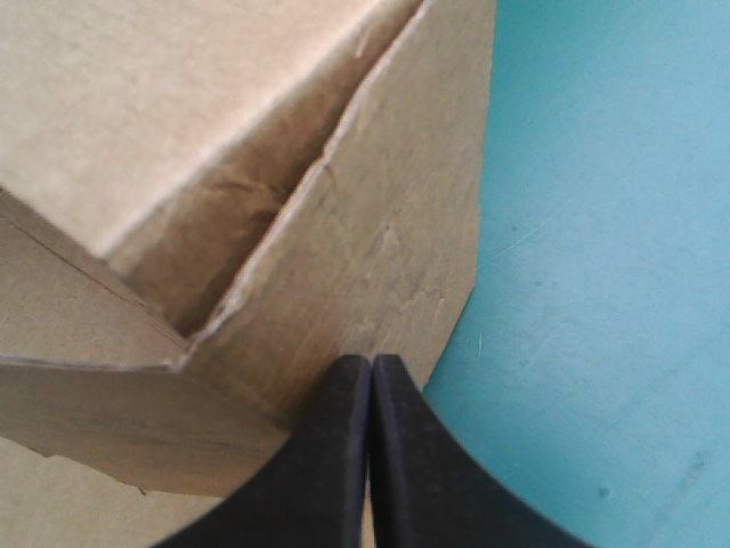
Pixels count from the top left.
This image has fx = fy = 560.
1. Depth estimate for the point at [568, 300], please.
About 25.1 centimeters.
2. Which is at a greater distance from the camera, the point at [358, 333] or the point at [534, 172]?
The point at [534, 172].
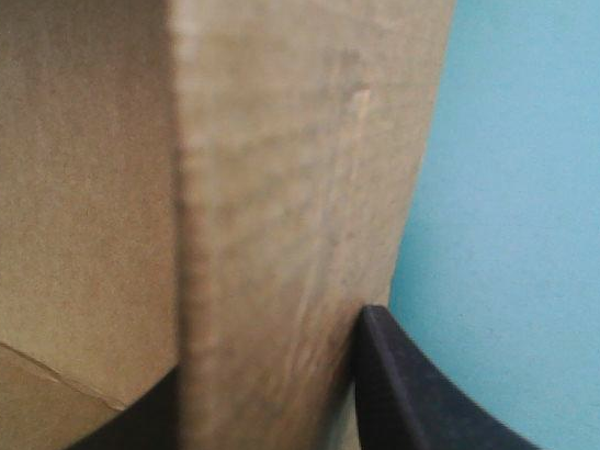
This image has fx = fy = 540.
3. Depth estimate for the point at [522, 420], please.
About 26.4 centimeters.
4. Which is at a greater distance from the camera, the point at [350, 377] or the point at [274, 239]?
The point at [350, 377].
